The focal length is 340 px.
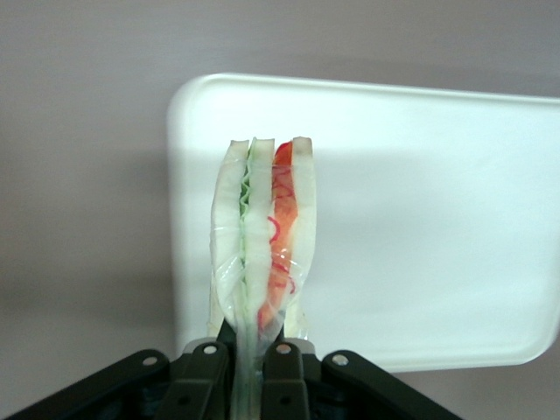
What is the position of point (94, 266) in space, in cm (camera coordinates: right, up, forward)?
(-15.5, -4.3, 27.9)

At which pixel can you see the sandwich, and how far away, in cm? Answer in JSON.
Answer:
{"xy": [262, 253], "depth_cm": 13.0}

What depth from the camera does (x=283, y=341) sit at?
0.123m

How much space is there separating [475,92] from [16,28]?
342 mm

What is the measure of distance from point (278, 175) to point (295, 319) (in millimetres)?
62

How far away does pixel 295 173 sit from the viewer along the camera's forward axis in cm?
14.2

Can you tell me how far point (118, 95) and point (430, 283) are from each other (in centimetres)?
31.3

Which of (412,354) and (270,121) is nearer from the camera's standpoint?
(270,121)

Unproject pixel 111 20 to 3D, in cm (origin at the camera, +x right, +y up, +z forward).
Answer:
(-11.8, 13.4, 23.2)

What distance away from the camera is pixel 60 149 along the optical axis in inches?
9.88

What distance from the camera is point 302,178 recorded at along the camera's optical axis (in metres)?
0.141

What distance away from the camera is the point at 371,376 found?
0.332ft

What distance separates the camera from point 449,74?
0.272 meters

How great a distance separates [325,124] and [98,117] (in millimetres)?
171

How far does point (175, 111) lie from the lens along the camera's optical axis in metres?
0.254

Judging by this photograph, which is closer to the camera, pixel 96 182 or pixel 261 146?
pixel 261 146

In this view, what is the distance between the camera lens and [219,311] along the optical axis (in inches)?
6.07
